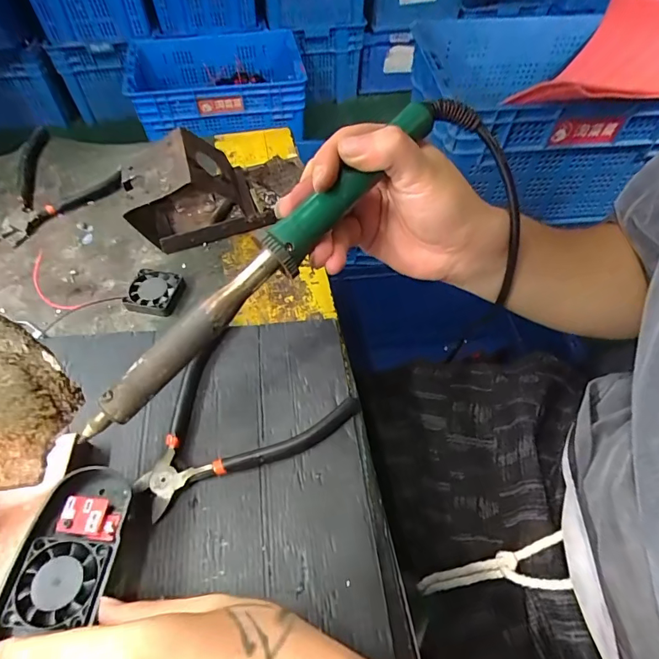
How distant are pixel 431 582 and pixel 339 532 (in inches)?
6.15

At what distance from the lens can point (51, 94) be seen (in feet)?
5.269

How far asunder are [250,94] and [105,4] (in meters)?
0.545

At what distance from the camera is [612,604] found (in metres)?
0.295

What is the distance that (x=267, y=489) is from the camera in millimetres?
287

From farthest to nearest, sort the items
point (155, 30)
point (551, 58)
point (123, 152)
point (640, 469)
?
point (155, 30), point (551, 58), point (123, 152), point (640, 469)

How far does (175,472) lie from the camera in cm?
28.3

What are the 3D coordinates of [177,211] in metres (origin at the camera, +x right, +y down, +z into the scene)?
(-0.153, -0.119, 0.441)

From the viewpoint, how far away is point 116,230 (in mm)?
427

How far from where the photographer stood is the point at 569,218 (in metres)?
1.069

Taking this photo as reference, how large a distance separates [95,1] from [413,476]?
175.8cm

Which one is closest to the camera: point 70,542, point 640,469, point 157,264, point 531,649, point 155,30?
point 70,542

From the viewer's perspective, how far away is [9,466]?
24.9cm

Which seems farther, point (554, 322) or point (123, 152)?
point (123, 152)

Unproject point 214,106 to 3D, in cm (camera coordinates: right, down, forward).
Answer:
(-37.2, -72.5, 142.6)

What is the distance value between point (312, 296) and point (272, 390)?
95 mm

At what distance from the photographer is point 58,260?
40.6 centimetres

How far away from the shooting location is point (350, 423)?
12.25 inches

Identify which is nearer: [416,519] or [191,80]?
[416,519]

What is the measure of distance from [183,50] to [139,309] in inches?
61.83

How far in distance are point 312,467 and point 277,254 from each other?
0.147 meters

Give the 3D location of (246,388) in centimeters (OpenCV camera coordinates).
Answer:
(-6.2, 4.4, 33.1)

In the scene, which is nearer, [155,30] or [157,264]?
[157,264]
